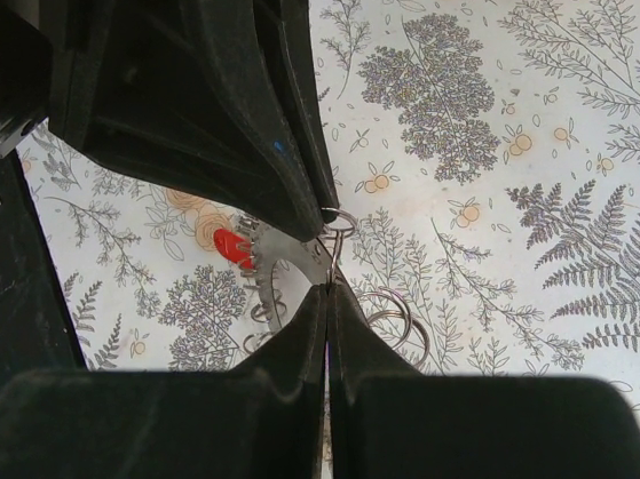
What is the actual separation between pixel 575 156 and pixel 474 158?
6.3 centimetres

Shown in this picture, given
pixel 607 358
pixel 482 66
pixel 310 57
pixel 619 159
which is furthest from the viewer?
pixel 482 66

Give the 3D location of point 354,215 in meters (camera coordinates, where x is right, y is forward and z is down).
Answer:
(0.023, 0.296, -0.016)

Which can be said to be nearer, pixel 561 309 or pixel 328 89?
pixel 561 309

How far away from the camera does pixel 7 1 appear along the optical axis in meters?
0.084

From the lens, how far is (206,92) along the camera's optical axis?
0.362ft

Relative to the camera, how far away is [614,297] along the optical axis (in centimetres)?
25.8

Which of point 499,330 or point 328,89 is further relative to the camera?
point 328,89

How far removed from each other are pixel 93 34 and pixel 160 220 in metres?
0.243

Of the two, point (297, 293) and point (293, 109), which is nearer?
point (293, 109)

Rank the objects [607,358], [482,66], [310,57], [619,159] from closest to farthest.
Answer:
[310,57] < [607,358] < [619,159] < [482,66]

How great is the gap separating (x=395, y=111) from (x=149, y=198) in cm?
18.5

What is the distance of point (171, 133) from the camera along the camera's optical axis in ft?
0.399

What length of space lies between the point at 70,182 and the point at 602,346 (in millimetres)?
375

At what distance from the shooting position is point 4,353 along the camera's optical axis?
0.314 meters

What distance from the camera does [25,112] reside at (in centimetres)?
11.2

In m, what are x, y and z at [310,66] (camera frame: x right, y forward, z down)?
(-0.003, 0.128, -0.049)

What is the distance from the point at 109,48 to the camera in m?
0.091

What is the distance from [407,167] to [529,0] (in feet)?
0.505

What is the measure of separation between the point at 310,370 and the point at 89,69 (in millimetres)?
78

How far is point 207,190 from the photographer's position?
146 mm

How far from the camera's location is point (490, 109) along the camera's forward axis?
298 millimetres

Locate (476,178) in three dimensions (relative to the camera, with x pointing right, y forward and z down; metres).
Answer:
(0.102, 0.288, -0.039)
